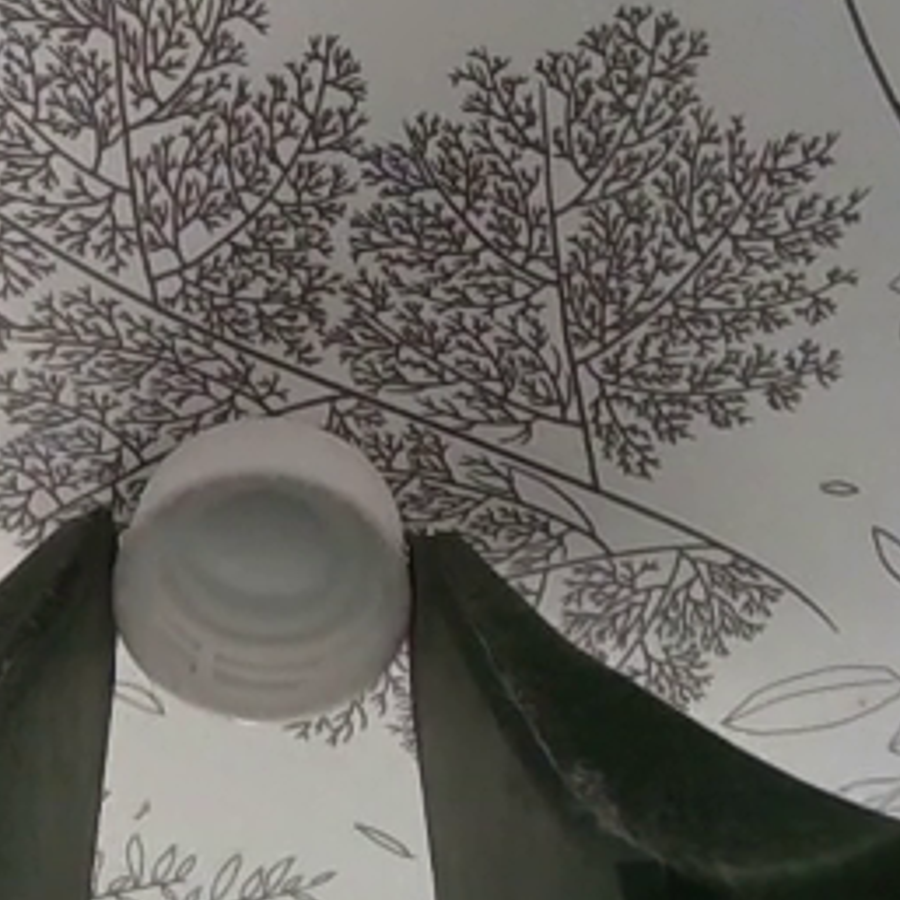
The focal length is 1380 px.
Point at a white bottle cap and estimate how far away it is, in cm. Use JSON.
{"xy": [264, 565], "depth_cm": 13.7}
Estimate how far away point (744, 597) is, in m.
0.156
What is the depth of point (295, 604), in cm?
13.7
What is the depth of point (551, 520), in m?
0.153
